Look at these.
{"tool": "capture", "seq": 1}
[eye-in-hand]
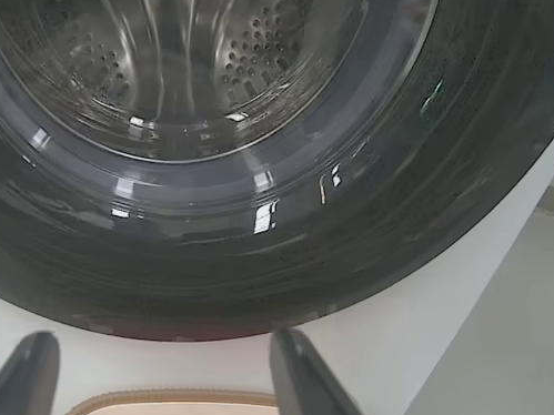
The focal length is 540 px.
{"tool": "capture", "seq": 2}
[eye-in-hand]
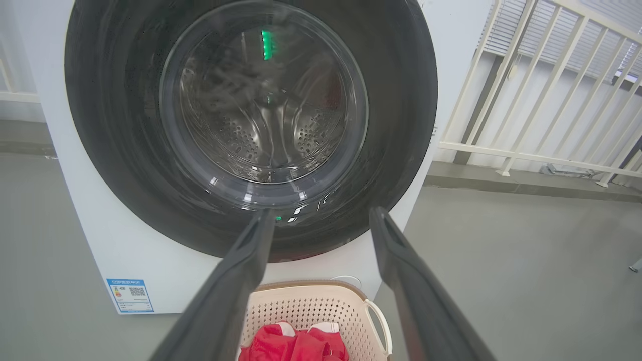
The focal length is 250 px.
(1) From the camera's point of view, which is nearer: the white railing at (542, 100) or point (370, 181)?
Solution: point (370, 181)
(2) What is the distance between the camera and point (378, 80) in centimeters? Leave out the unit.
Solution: 35.2
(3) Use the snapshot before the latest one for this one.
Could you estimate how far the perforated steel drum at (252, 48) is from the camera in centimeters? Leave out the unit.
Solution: 40.5
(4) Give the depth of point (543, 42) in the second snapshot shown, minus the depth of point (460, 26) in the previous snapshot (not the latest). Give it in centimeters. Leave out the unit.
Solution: 79.6
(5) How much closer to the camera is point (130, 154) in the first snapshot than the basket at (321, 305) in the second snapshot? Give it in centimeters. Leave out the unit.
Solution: 14.0
